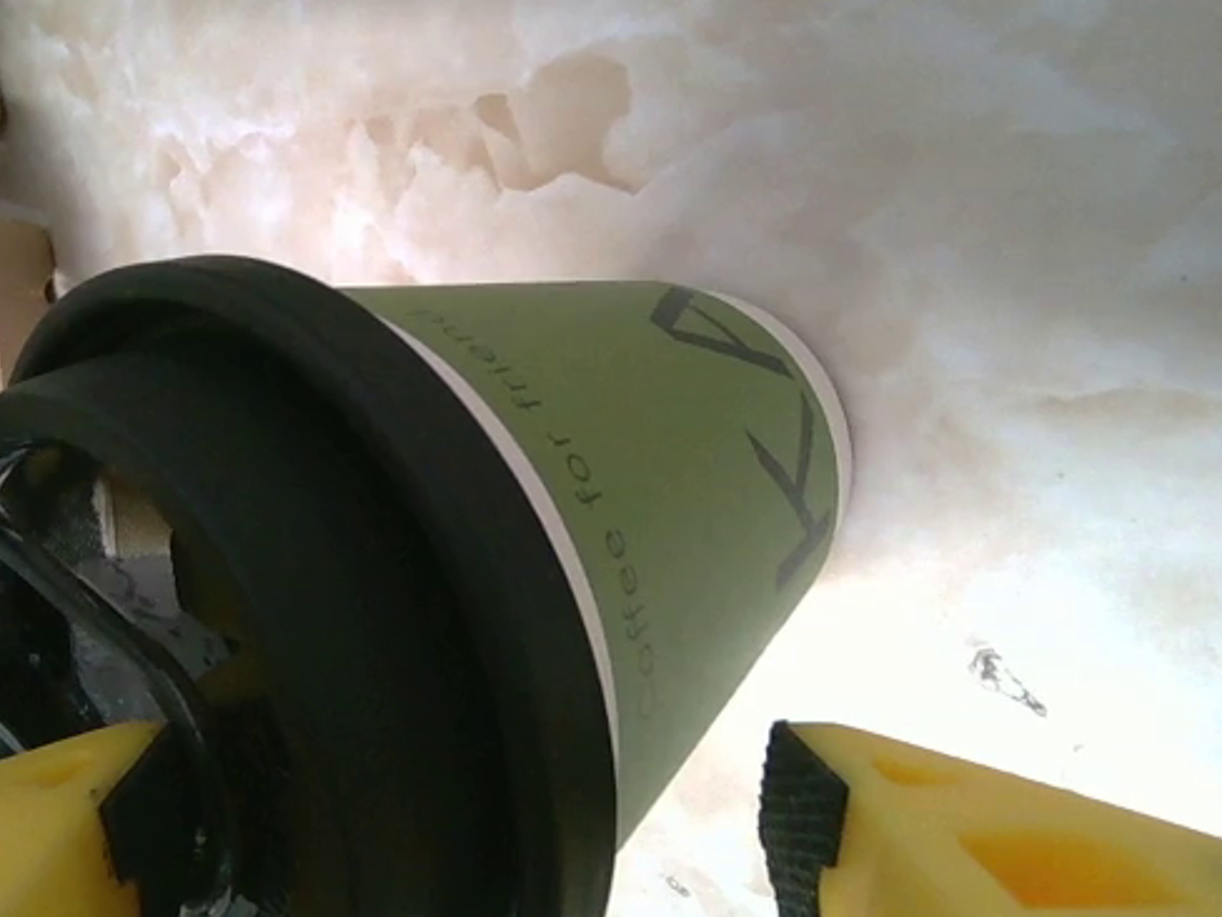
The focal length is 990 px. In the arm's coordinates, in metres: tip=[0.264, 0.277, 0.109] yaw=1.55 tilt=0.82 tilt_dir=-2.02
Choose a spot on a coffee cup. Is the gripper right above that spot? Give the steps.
Coffee cup: pixel (677, 514)
Going straight down, the gripper lands at: (482, 771)
Error right in the image ≈ 0.006 m
Error up in the image ≈ 0.021 m
Image right, in the arm's axes = (cos(yaw), sin(yaw)) = (cos(1.55), sin(1.55)) = (0.021, 1.000)
Image up, in the arm's axes = (-sin(yaw), cos(yaw)) = (-1.000, 0.021)
Move = error right × image right + error up × image up = 0.006 × (0.021, 1.000) + 0.021 × (-1.000, 0.021) = (-0.021, 0.006) m
Target = tip + move = (0.264, 0.277) + (-0.021, 0.006) = (0.243, 0.283) m
Length of the move = √((-0.021)² + 0.006²) = 0.022 m
Lined up (within 0.02 m)? 0.022 ≥ 0.02, so no
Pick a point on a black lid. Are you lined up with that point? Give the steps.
Black lid: pixel (301, 617)
Going straight down, the gripper lands at: (482, 771)
Error right in the image ≈ 0.002 m
Error up in the image ≈ 0.021 m
Image right, in the arm's axes = (cos(yaw), sin(yaw)) = (cos(1.55), sin(1.55)) = (0.021, 1.000)
Image up, in the arm's axes = (-sin(yaw), cos(yaw)) = (-1.000, 0.021)
Move = error right × image right + error up × image up = 0.002 × (0.021, 1.000) + 0.021 × (-1.000, 0.021) = (-0.021, 0.002) m
Target = tip + move = (0.264, 0.277) + (-0.021, 0.002) = (0.243, 0.279) m
Length of the move = √((-0.021)² + 0.002²) = 0.021 m
Lined up (within 0.02 m)? 0.021 ≥ 0.02, so no
